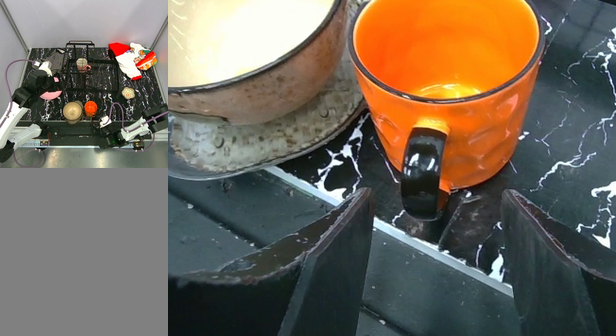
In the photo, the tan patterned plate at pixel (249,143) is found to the left of the gripper.
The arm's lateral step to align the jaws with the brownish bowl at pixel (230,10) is 14 cm to the left.
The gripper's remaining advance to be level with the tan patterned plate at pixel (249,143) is 7 cm.
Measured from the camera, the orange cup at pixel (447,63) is 23 cm away.
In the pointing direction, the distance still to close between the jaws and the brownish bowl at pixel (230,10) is 15 cm.
